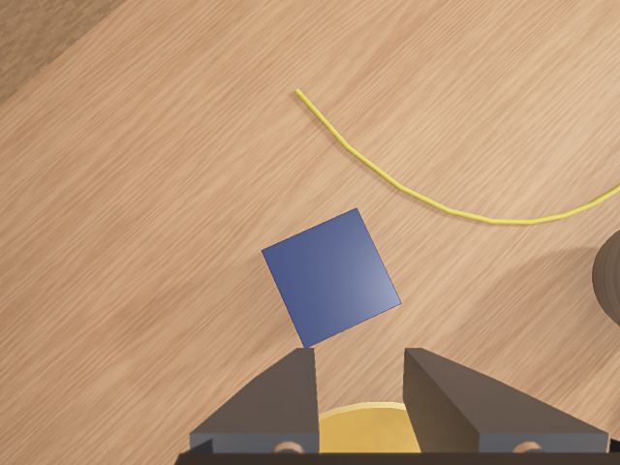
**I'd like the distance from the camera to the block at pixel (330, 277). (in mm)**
169

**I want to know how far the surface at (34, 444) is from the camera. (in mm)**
205

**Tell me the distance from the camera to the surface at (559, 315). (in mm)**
221

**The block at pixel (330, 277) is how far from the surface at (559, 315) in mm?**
156

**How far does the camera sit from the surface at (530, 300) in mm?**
221

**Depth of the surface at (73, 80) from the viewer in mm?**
225

